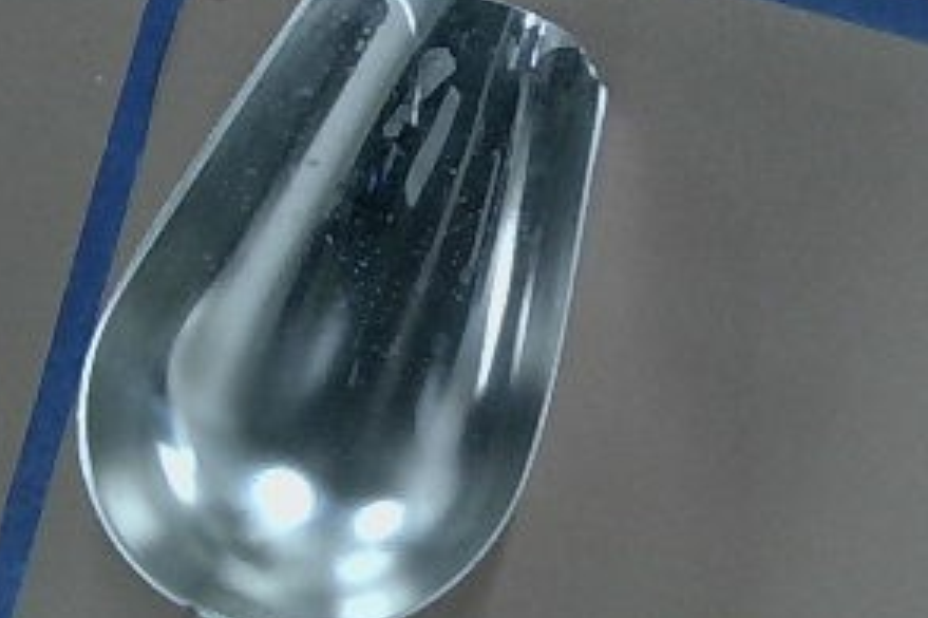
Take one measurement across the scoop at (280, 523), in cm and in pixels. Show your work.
True span ~ 8.7 cm
Edges: (83, 467), (464, 576)
Apparent span = sqrt((464 - 83)**2 + (576 - 467)**2) = 396 px
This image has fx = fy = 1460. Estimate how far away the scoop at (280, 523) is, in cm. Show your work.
Depth = focal length * true span / apparent span = 1460 * 8.7 / 396 = 32.1 cm
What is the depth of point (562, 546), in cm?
34.3
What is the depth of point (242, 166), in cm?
32.5
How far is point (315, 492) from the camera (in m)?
0.32
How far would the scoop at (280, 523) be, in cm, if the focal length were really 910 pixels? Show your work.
Depth = focal length * true span / apparent span = 910 * 8.7 / 396 = 20.0 cm
